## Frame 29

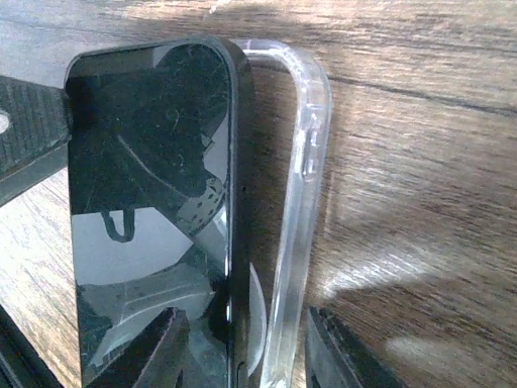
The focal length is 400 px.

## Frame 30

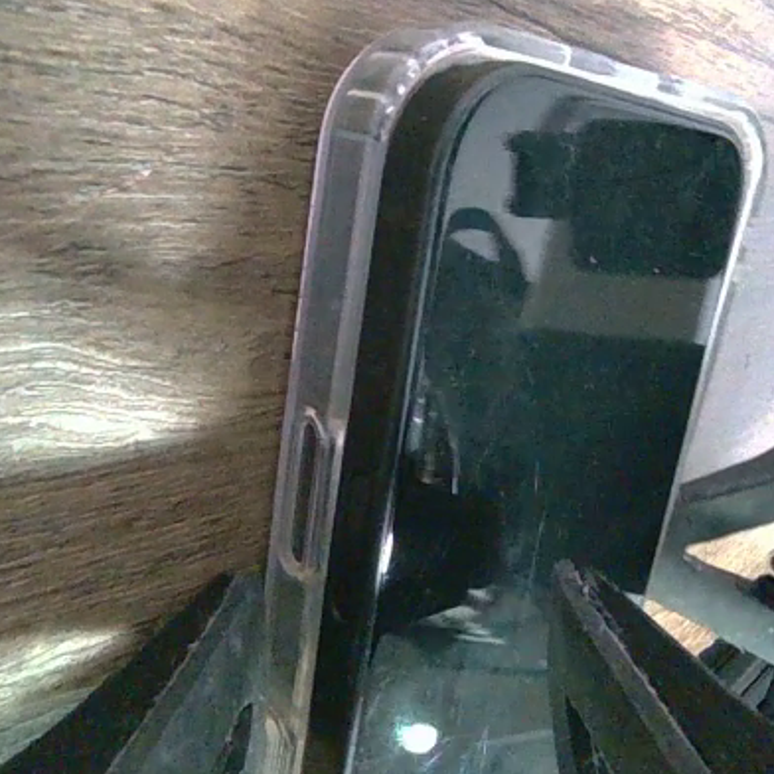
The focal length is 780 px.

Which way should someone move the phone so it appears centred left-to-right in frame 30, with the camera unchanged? left
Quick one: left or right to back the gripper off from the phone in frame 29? right
